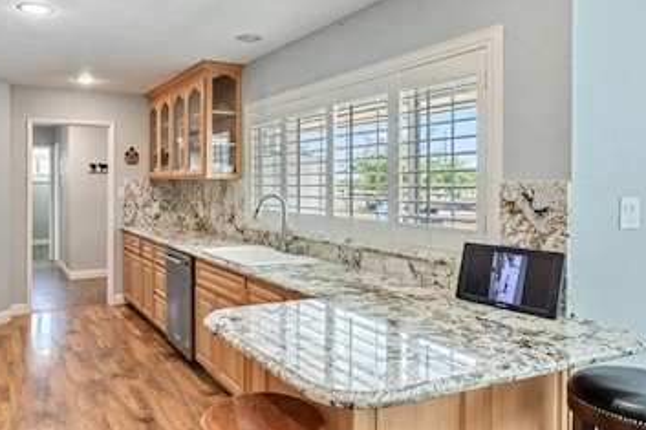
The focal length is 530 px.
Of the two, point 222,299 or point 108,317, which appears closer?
point 222,299

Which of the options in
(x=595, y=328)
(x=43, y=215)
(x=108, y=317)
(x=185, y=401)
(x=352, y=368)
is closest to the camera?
(x=352, y=368)

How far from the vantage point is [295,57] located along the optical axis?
3618mm

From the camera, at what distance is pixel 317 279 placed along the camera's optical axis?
272 centimetres

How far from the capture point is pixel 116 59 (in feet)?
12.9

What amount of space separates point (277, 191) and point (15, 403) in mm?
2184

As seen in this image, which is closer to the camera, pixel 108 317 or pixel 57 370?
pixel 57 370

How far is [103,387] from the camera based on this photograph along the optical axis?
3.42m

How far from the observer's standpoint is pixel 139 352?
13.6 ft

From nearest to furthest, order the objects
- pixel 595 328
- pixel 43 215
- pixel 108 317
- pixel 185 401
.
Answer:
pixel 595 328 < pixel 185 401 < pixel 108 317 < pixel 43 215

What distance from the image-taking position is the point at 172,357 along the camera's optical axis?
160 inches

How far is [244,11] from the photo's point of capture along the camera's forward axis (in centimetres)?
291

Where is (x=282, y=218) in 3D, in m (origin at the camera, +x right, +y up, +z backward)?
(-0.30, -0.02, -3.70)

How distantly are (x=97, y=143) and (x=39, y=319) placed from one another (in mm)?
2888

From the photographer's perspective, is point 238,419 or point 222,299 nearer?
point 238,419

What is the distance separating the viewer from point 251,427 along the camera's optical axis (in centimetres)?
159

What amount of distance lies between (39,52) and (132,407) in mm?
2610

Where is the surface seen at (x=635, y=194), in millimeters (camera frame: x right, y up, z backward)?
(1185, 88, -2272)

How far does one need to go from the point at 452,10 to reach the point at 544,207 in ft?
3.17

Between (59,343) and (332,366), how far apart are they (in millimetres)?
3693

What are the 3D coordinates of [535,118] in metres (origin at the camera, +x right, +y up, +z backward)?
(0.79, 0.38, -2.15)

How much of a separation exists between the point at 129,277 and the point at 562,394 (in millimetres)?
4400

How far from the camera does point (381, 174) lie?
2.88 meters
